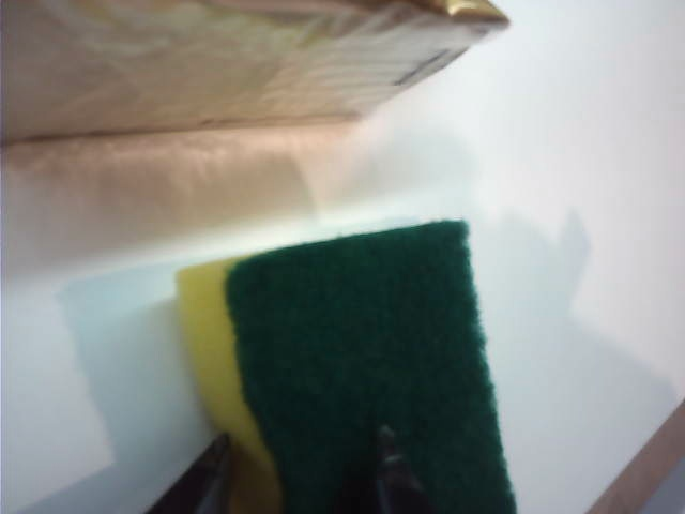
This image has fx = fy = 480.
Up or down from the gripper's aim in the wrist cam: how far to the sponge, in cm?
up: 1.9 centimetres
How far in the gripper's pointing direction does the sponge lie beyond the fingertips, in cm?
approximately 1.0 centimetres
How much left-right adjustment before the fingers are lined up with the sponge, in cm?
right: 0.4 centimetres
